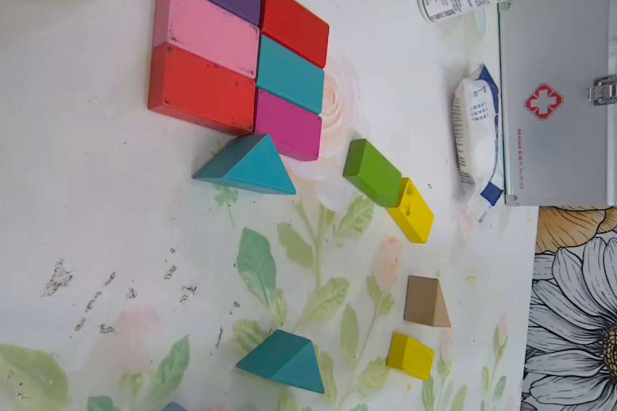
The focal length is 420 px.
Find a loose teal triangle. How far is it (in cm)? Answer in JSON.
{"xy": [282, 361], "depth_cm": 25.9}
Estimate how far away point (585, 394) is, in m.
0.680
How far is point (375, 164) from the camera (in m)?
0.339
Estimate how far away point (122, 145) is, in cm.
20.9
